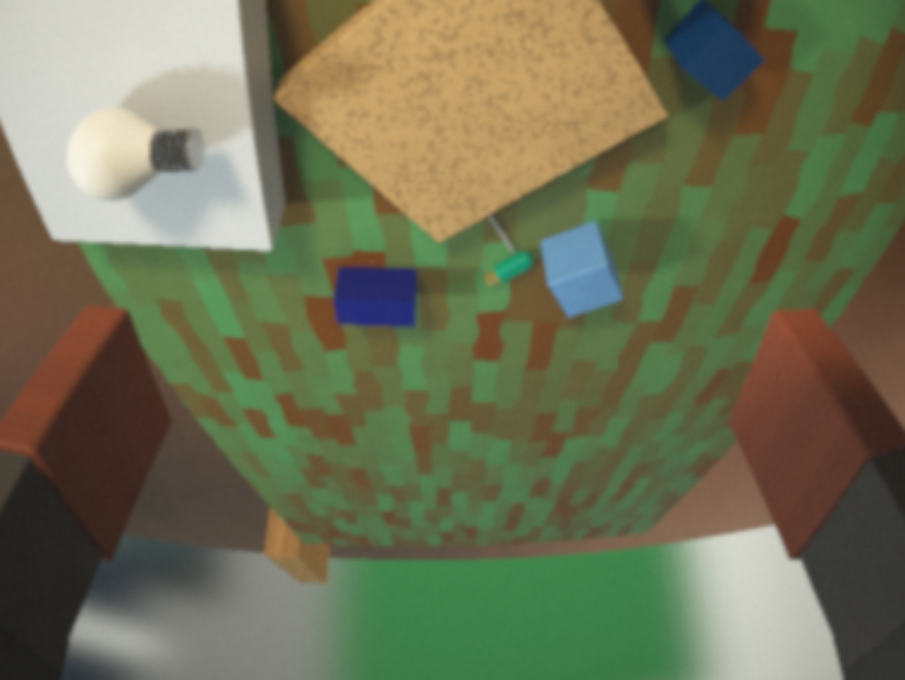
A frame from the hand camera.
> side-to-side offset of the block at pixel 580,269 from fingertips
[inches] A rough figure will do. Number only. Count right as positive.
4
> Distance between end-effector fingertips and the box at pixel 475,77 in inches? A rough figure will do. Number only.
11
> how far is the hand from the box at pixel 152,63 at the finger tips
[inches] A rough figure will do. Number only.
12
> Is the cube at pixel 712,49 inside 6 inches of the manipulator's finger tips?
no
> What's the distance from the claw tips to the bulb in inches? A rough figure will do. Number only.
11
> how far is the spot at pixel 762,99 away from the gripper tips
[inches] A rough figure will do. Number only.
15
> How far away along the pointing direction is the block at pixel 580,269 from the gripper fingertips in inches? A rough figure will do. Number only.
12
